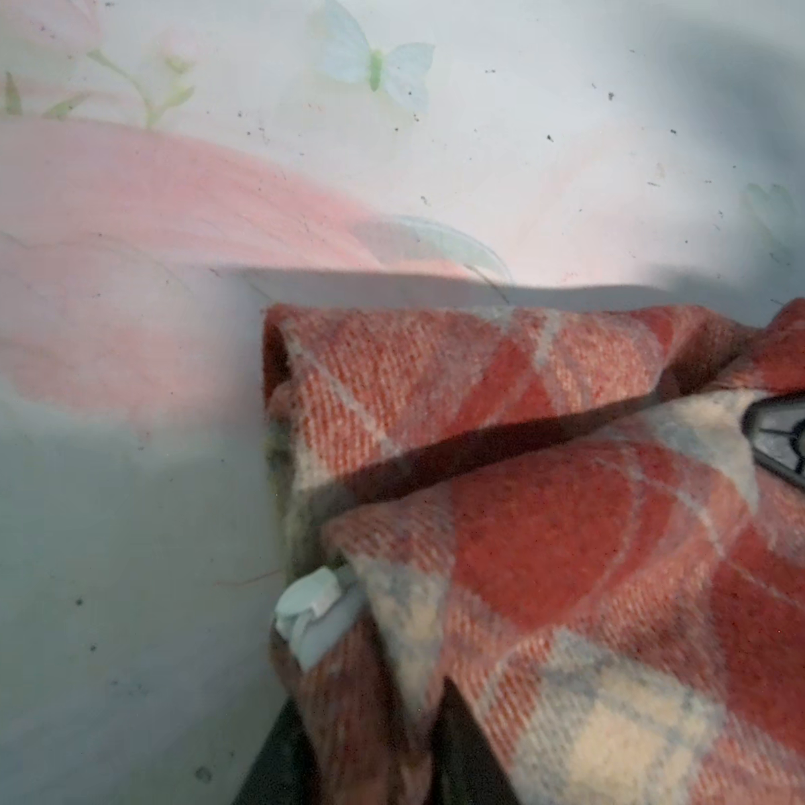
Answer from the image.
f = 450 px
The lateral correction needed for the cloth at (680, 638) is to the right.
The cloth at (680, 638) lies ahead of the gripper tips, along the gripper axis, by 1 cm.
